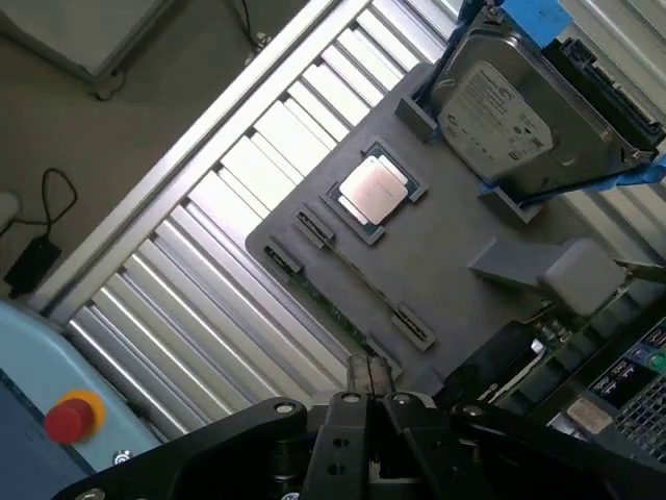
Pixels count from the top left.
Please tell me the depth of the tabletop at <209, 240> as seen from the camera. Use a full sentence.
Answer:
From where the picture was taken, the tabletop at <209, 240> is about 0.342 m away.
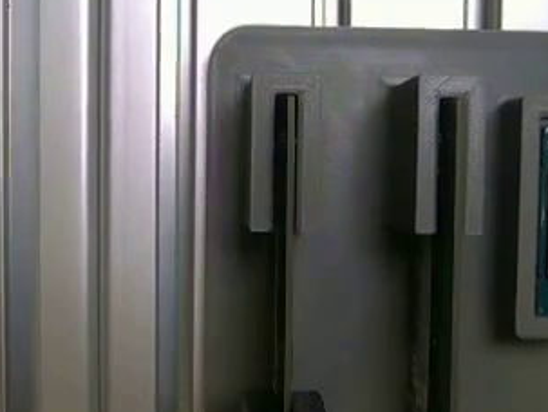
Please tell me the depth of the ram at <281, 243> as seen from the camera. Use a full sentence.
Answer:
From where the picture was taken, the ram at <281, 243> is about 0.165 m away.
